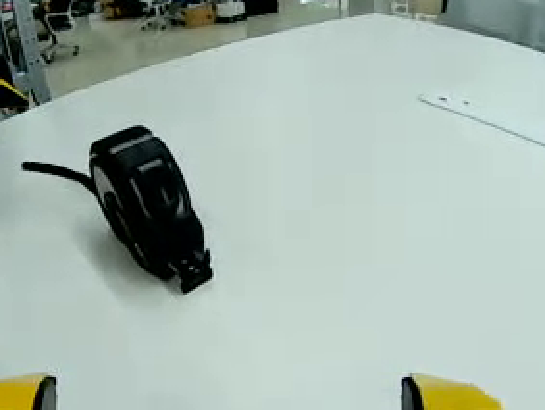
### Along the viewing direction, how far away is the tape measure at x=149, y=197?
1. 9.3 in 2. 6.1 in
1

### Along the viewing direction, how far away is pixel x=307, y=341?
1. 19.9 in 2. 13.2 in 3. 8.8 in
3

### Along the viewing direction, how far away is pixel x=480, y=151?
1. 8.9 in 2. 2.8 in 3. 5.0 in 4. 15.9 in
4

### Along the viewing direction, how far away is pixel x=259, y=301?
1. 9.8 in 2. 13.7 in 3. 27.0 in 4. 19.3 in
1

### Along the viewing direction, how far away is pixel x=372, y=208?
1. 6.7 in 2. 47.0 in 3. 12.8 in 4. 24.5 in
3

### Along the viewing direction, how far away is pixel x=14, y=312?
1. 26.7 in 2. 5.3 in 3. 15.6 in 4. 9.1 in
4

